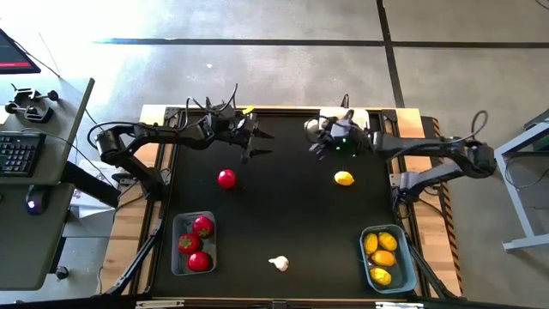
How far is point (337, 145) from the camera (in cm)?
84.7
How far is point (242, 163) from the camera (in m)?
0.877
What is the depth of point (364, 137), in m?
0.773
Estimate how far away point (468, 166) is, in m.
0.676
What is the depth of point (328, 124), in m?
0.822
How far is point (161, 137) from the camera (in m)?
0.748
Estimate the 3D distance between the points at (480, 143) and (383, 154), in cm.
23.9
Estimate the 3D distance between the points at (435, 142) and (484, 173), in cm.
13.7
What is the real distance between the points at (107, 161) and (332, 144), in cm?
62.9
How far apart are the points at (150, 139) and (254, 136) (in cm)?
35.0
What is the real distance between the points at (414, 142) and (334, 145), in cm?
22.5
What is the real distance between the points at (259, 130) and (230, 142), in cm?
10.7
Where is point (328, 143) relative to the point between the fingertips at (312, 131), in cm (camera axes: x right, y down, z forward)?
4.1, 4.5, -8.3
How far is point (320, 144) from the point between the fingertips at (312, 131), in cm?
11.3
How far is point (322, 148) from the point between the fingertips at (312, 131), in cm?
11.5
